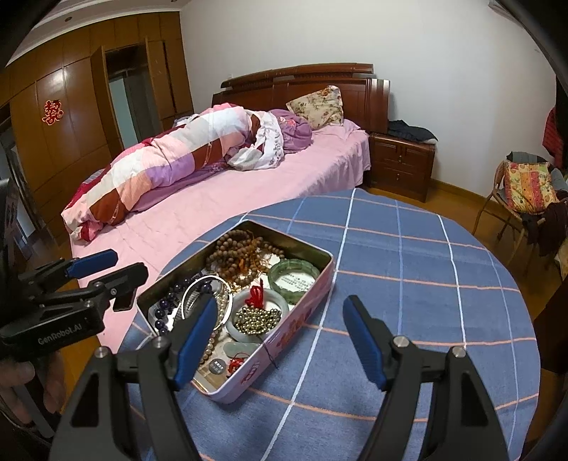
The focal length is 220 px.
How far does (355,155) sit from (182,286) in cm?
131.1

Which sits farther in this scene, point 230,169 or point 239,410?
point 230,169

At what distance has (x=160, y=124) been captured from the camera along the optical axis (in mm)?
2255

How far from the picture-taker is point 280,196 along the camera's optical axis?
76.9cm

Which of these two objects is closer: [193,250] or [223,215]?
[193,250]

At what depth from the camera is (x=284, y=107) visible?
1748 millimetres

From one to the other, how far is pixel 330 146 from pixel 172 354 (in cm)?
135.4

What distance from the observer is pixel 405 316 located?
8.33 inches

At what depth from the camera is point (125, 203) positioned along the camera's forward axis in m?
0.750

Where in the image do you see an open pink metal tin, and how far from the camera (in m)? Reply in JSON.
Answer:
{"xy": [284, 340], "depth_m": 0.199}

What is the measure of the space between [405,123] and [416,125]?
110 mm

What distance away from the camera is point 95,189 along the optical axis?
2.292 ft

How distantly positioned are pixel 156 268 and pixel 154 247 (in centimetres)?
10.8

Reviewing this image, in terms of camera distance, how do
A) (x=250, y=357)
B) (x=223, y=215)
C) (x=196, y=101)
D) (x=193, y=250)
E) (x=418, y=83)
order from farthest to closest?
1. (x=196, y=101)
2. (x=418, y=83)
3. (x=223, y=215)
4. (x=193, y=250)
5. (x=250, y=357)

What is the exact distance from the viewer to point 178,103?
2.362 m

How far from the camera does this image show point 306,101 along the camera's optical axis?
4.912 feet

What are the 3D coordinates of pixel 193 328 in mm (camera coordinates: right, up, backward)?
(-36, -37, -84)

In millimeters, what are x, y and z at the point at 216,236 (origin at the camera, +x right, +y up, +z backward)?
(-102, 11, -355)

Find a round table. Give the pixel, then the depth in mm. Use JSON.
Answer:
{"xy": [408, 283], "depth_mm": 245}
